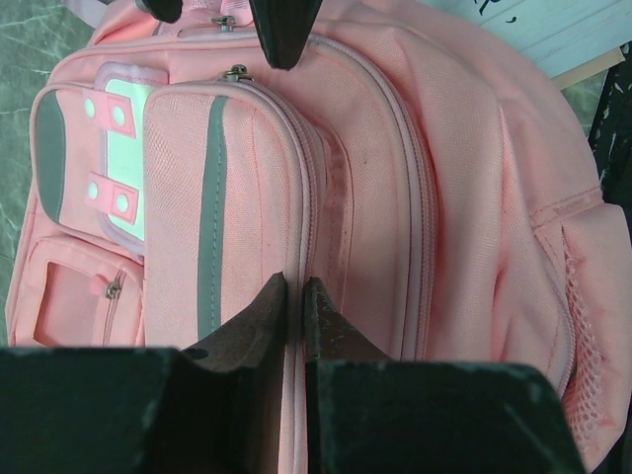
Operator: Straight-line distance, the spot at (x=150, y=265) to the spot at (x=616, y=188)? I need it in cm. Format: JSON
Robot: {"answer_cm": 27.9}
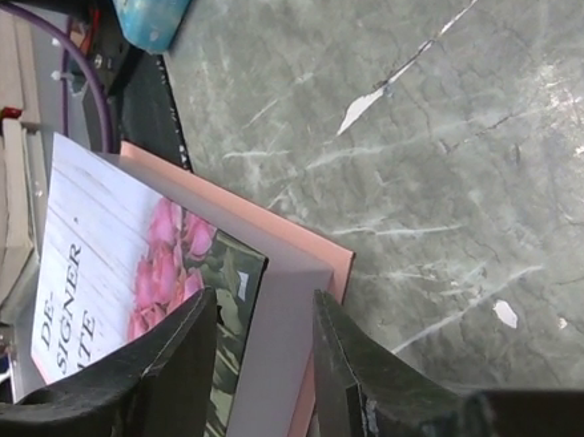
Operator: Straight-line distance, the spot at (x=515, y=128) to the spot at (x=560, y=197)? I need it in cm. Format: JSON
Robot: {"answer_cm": 2.3}
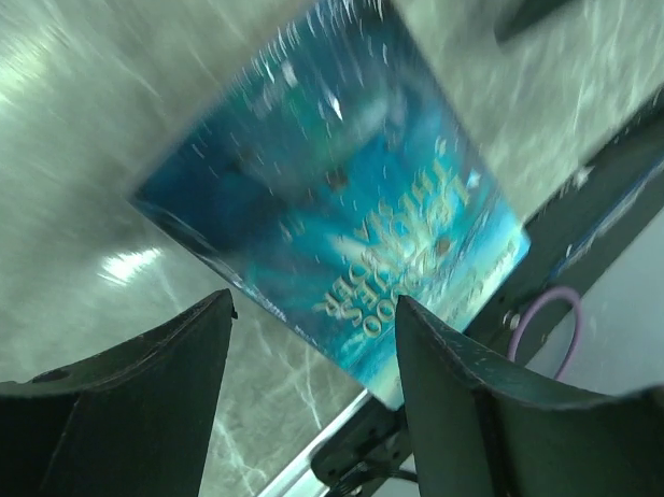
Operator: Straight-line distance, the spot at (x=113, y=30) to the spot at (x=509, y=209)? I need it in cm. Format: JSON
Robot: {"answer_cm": 23.9}
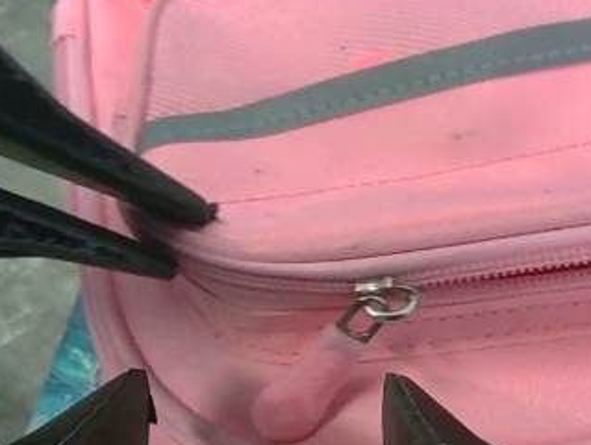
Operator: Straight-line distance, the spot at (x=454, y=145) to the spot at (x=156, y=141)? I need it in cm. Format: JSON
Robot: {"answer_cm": 7.1}
